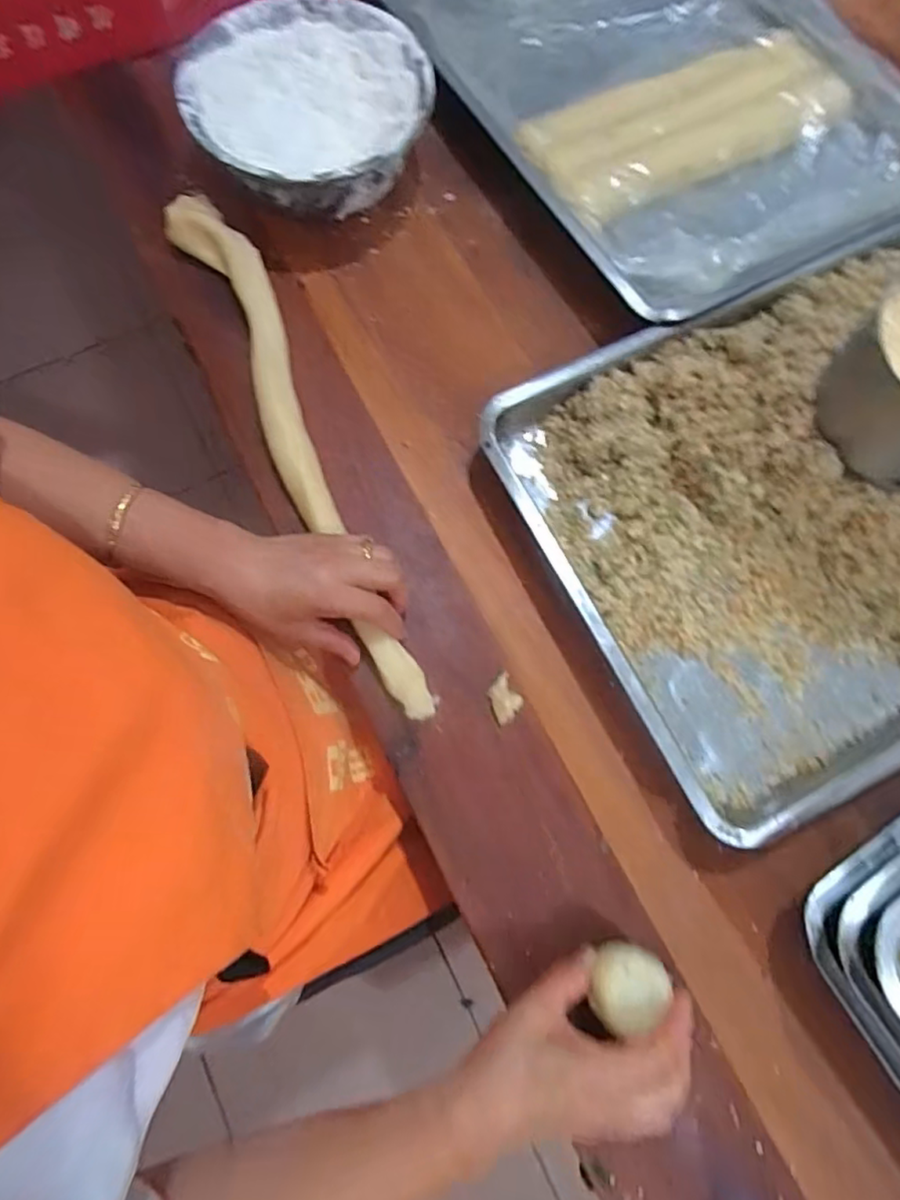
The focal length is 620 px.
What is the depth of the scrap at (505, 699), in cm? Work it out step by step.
Edges: (492, 681), (515, 718)
Actual span ≈ 3.4 cm
Span in the image = sqrt((515 - 492)^2 + (718 - 681)^2) = 44 px
Depth = focal length * actual span / span in the image = 620 * 3.4 / 44 = 47.9 cm
